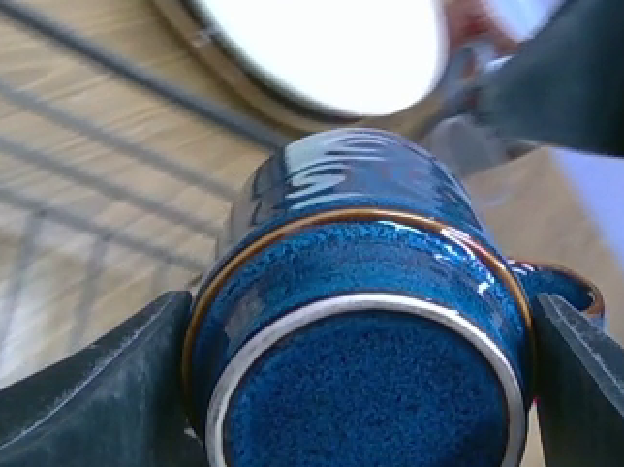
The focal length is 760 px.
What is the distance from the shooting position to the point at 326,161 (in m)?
0.16

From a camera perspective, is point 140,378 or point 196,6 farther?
point 196,6

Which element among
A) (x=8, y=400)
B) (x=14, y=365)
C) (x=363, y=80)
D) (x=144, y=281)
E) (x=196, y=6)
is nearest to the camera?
(x=8, y=400)

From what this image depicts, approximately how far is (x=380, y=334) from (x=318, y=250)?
0.056 feet

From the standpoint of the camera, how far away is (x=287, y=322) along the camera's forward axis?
0.11 metres

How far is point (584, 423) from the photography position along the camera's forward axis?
101 mm

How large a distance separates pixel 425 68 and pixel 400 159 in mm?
373

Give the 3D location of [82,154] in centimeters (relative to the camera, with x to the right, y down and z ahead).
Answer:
(-11.5, -4.0, 39.8)

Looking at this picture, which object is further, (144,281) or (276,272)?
(144,281)

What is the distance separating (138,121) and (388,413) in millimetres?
341

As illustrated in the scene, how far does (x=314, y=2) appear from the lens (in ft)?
1.57

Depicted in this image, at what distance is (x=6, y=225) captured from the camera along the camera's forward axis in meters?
0.36

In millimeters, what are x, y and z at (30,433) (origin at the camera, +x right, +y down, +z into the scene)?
(-31, 22, 87)

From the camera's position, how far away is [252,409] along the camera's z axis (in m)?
0.12

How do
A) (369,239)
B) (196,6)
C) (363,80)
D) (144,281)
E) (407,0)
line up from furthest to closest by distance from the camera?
(407,0)
(363,80)
(196,6)
(144,281)
(369,239)

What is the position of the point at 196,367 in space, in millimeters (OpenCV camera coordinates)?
(-19, 22, 129)

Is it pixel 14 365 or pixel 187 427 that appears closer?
pixel 187 427

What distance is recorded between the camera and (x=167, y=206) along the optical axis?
1.366 feet

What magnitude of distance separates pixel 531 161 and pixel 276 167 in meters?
0.56

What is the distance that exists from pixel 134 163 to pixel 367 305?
1.068 ft

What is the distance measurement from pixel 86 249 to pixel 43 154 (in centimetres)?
5.1

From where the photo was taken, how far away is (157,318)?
13.3 cm

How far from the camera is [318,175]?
14.9cm
